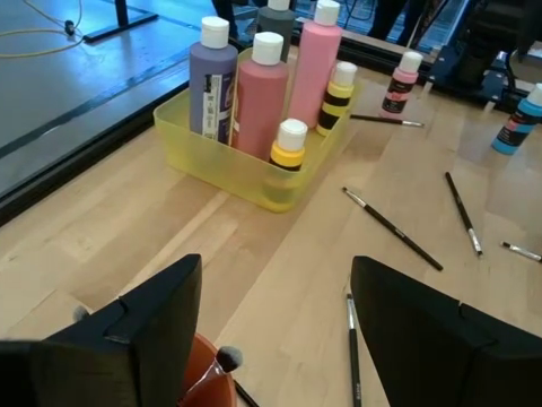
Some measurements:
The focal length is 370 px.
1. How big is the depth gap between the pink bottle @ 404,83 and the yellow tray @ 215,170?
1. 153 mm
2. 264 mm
1.
